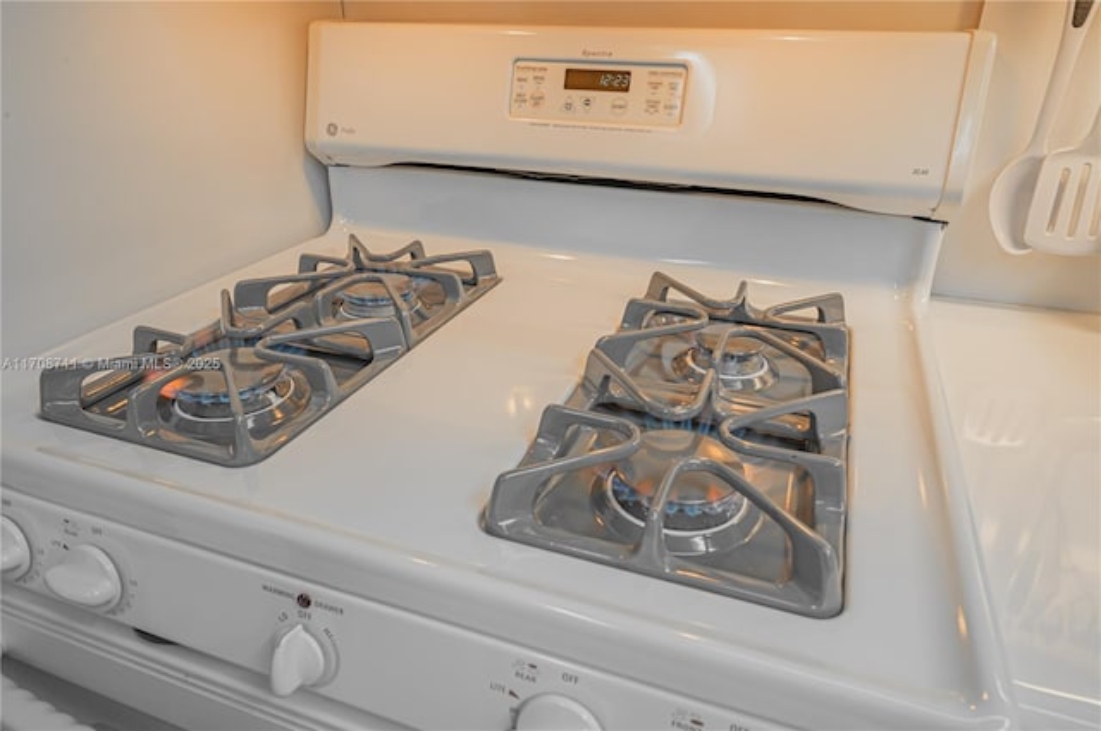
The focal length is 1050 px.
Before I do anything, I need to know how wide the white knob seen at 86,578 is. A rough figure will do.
Around 5 cm

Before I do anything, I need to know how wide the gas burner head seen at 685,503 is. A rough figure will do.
Around 11 cm

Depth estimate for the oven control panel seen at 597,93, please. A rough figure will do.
Around 112 cm

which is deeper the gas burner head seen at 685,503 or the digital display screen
The digital display screen

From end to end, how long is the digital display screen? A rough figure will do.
Around 7 cm

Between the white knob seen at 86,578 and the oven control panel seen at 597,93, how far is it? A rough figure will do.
Around 69 cm

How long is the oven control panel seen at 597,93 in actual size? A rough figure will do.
Around 18 cm

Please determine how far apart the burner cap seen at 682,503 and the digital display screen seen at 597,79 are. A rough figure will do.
Around 57 cm

